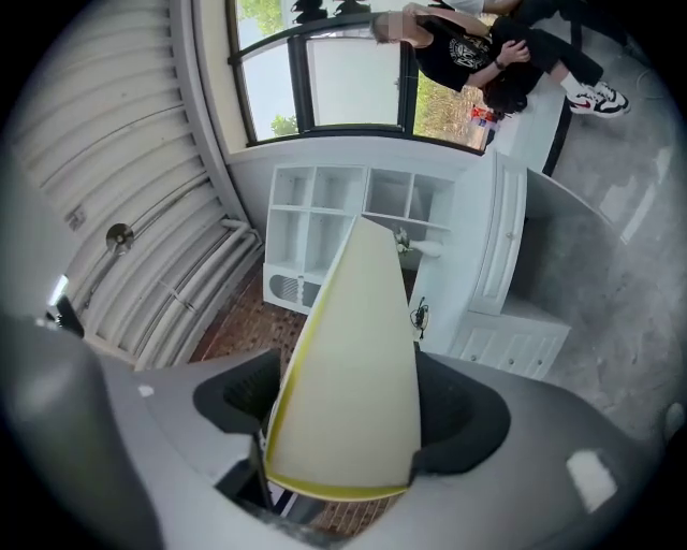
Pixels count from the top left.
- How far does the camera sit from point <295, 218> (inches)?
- Approximately 46.9 in.
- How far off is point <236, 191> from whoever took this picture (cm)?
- About 142.0 cm.
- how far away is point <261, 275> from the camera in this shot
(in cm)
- 159.4 cm from the camera.
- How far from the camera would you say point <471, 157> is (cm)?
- I'd estimate 72.3 cm.
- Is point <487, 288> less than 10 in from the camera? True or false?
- false
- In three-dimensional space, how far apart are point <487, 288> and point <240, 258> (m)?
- 1.965 m
